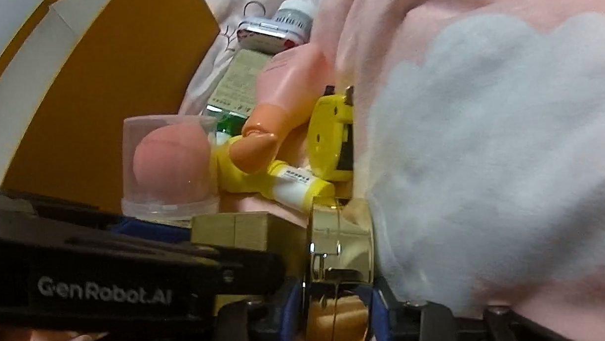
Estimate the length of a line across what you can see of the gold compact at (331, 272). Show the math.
Real size ≈ 2.3 cm
Edge pixels: (306, 272), (373, 274)
Apparent size = sqrt((373 - 306)^2 + (274 - 272)^2) = 67 px
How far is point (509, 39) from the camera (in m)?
0.099
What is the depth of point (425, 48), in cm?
12.8
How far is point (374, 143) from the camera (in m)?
0.165
